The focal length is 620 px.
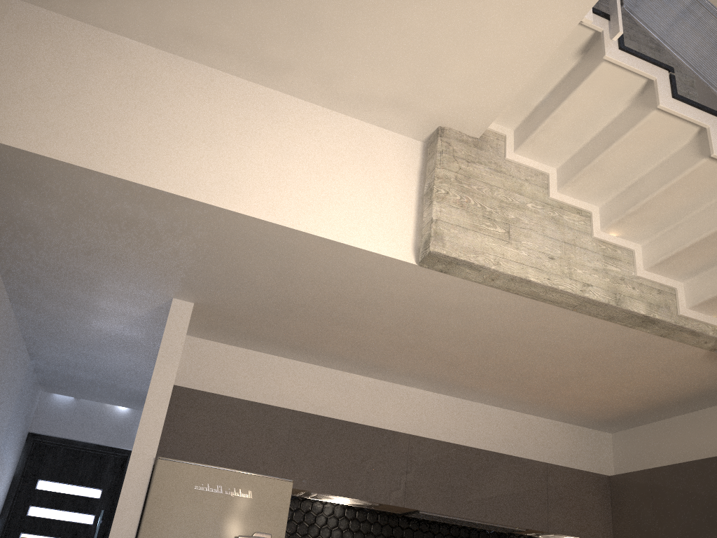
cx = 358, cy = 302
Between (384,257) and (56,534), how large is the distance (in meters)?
5.17

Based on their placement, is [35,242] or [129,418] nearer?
[35,242]

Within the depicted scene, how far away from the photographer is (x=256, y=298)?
392cm

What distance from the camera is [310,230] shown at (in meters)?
3.15

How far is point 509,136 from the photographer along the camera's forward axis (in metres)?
3.63

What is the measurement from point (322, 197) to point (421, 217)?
1.88 ft

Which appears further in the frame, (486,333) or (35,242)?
(486,333)

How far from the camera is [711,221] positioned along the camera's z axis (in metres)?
3.23

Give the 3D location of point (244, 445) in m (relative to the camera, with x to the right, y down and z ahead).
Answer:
(-0.76, 0.95, 4.14)

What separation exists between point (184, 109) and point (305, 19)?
757mm

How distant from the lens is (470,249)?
324cm

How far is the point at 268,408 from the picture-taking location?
4297mm

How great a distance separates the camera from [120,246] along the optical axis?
3.50 m

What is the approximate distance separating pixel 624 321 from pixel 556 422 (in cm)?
215

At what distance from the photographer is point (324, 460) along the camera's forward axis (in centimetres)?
430

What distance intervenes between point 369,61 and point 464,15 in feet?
1.76

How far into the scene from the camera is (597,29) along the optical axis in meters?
2.93

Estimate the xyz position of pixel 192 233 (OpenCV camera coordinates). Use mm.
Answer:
(-874, -367, 3273)

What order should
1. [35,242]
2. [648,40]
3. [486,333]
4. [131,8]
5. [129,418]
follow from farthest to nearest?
1. [129,418]
2. [648,40]
3. [486,333]
4. [35,242]
5. [131,8]

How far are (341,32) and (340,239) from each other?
1.00 m

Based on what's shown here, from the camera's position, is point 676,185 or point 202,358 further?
point 202,358

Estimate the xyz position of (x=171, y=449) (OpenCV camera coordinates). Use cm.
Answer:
(-120, 94, 397)

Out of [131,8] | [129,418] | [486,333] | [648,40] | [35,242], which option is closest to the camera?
[131,8]
